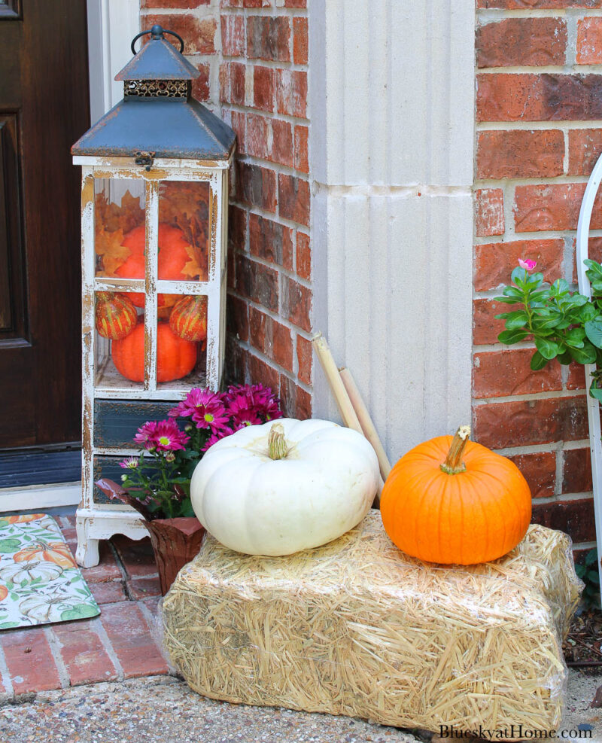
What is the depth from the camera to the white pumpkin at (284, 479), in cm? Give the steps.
Edge pixels: (190, 487), (379, 487)
Physical size parallel to the image plane ≈ 40.0 cm
Size in pixels = 379 - 190 = 189 px
Focal length ≈ 940 px
Depth = focal length × physical size / size in pixels = 940 × 40.0 / 189 = 198.9 cm
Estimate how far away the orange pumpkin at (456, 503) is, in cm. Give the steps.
Edge pixels: (380, 495), (531, 495)
Physical size parallel to the image plane ≈ 30.7 cm
Size in pixels = 531 - 380 = 151 px
Depth = focal length × physical size / size in pixels = 940 × 30.7 / 151 = 191.1 cm
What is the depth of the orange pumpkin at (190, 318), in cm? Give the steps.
Edge pixels: (188, 295), (188, 341)
Physical size parallel to the image plane ≈ 12.3 cm
Size in pixels = 341 - 295 = 46 px
Depth = focal length × physical size / size in pixels = 940 × 12.3 / 46 = 251.3 cm
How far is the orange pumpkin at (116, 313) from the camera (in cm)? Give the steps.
Edge pixels: (116, 292), (116, 340)
Physical size parallel to the image plane ≈ 12.8 cm
Size in pixels = 340 - 292 = 48 px
Depth = focal length × physical size / size in pixels = 940 × 12.8 / 48 = 250.7 cm
